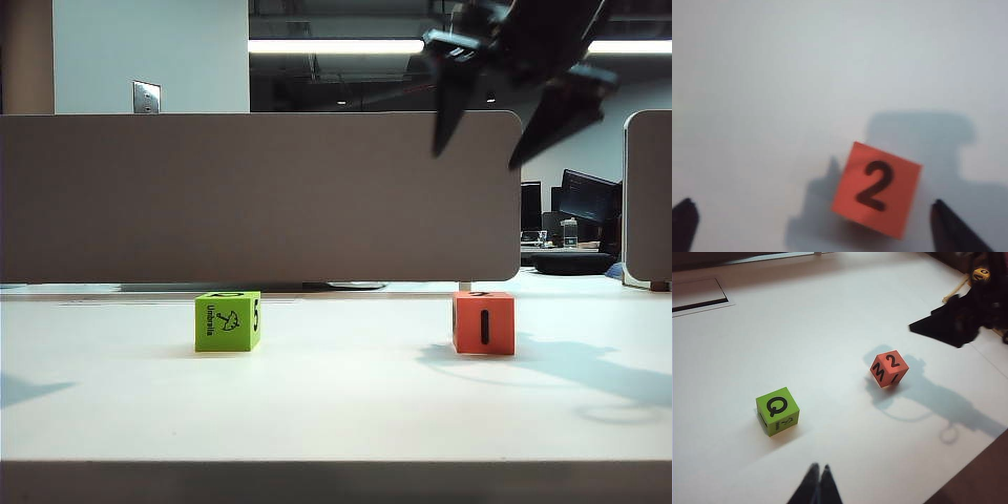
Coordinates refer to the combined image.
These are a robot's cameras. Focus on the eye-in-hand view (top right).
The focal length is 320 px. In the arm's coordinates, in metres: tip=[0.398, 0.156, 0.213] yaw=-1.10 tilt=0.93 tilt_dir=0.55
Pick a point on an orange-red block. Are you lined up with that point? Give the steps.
Orange-red block: pixel (877, 188)
Where the gripper would land if it went straight down: (854, 212)
Gap right in the picture: about 0.016 m
Gap up in the picture: about 0.016 m
Picture right, in the arm's axes = (cos(yaw), sin(yaw)) = (cos(-1.10), sin(-1.10)) = (0.454, -0.891)
Picture up, in the arm's axes = (-sin(yaw), cos(yaw)) = (0.891, 0.454)
Move = gap right * picture right + gap up * picture up = 0.016 * (0.454, -0.891) + 0.016 * (0.891, 0.454) = (0.022, -0.007) m
Goal = tip + move = (0.398, 0.156) + (0.022, -0.007) = (0.420, 0.149) m
Length of the move = sqrt(0.022^2 + (-0.007)^2) = 0.023 m
Lined up (within 0.02 m)? 0.023 >= 0.02, so no
